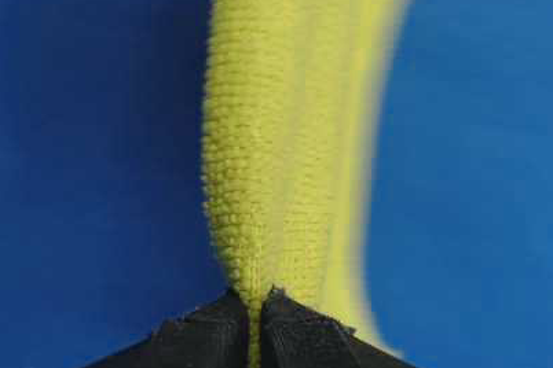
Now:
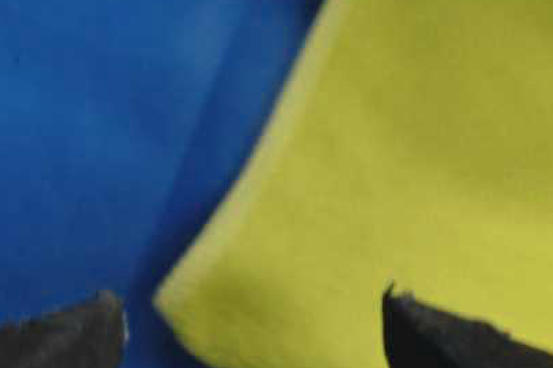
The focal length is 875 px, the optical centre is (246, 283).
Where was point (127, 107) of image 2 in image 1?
out of view
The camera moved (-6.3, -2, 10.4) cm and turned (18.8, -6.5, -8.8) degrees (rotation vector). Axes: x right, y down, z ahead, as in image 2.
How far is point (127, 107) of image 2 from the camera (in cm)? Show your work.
Match in image 1: out of view, so can't triangulate
Depth by eye ≈ 20.2 cm
